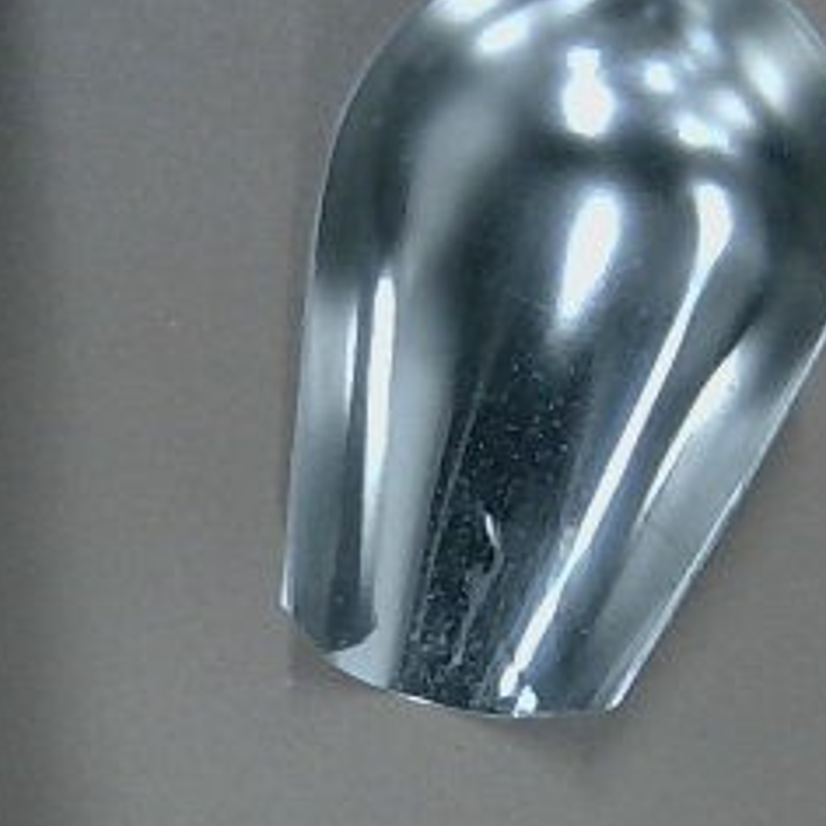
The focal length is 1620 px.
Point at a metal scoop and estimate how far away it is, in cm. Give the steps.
Position in the image: (575, 421)
Endpoints: (325, 178), (820, 342)
Size in pixels = √((820 − 325)² + (342 − 178)²) = 521 px
Real size ≈ 9.7 cm
Depth = focal length × real size / size in pixels = 1620 × 9.7 / 521 = 30.2 cm
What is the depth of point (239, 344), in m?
0.332
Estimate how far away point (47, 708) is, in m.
0.340
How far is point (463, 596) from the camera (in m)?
0.322
